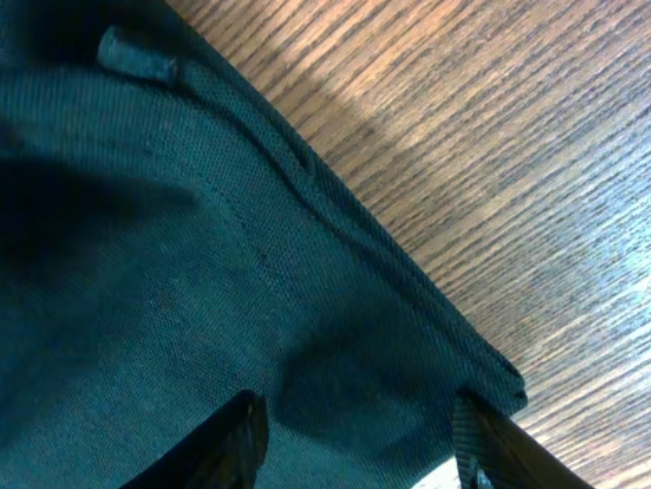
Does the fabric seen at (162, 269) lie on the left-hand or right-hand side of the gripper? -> That's left.
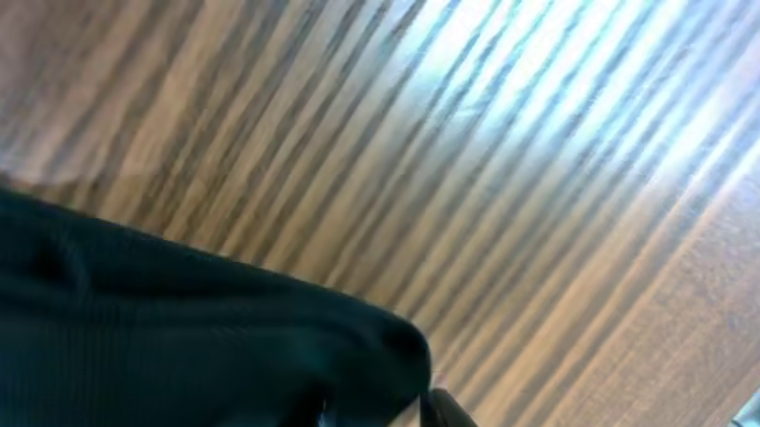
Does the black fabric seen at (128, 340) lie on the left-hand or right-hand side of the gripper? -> That's left.
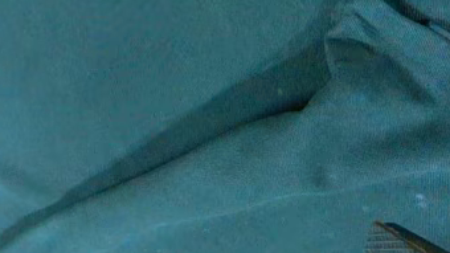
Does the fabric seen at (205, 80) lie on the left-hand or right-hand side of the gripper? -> That's right.
